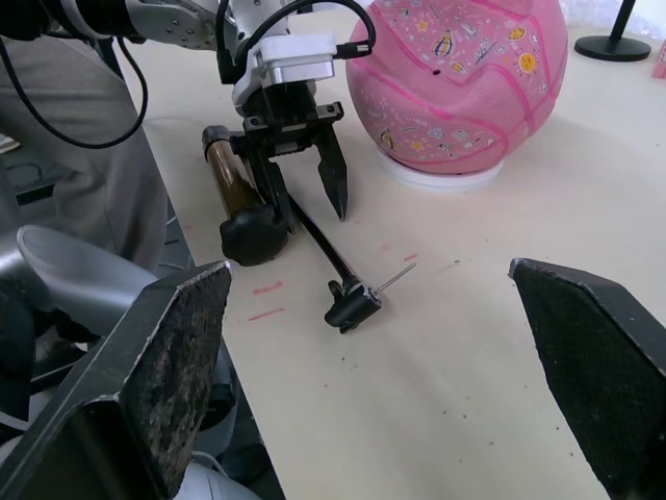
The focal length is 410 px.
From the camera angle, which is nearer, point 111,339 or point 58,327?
point 111,339

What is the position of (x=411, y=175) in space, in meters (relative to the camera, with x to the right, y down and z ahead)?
(0.066, -0.060, 0.346)

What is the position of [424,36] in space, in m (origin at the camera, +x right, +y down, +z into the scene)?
(0.073, -0.168, 0.325)

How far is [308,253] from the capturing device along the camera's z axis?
0.297m

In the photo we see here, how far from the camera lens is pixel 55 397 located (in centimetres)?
5.7

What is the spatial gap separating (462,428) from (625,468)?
0.144 meters

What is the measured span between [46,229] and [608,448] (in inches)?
19.41

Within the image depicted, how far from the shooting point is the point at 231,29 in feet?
0.981

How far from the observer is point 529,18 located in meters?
0.269

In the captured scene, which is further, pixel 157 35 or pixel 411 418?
pixel 157 35

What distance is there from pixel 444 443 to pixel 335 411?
55 millimetres

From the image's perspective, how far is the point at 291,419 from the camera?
207mm

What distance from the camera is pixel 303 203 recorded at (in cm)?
34.4

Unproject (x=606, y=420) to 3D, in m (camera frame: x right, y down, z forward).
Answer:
(0.047, 0.029, 0.069)

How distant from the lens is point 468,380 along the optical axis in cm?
21.7

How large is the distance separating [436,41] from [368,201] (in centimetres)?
13.5

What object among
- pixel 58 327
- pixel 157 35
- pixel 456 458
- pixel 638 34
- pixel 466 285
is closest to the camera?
pixel 456 458

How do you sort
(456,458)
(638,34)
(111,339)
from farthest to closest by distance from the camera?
(638,34)
(456,458)
(111,339)

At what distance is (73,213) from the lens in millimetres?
771

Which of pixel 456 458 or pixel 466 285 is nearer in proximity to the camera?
pixel 456 458

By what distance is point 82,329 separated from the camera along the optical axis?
42.9 cm

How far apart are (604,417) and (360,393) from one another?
0.157 m
